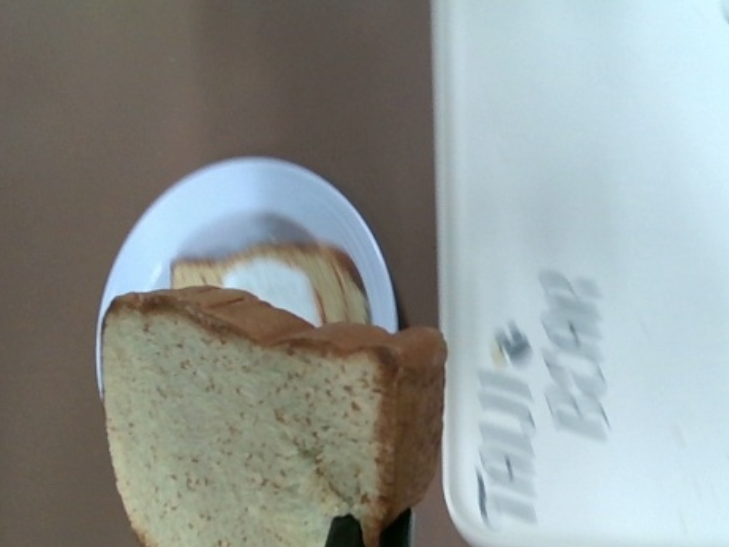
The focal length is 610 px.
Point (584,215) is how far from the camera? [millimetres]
Approximately 319 millimetres.
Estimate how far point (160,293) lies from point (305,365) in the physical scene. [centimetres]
Approximately 7.2 centimetres.
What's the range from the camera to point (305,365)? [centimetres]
Approximately 14.8 centimetres.
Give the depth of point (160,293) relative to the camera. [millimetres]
Approximately 197 millimetres.
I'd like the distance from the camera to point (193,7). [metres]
Approximately 0.472 metres.
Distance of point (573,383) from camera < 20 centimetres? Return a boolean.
False
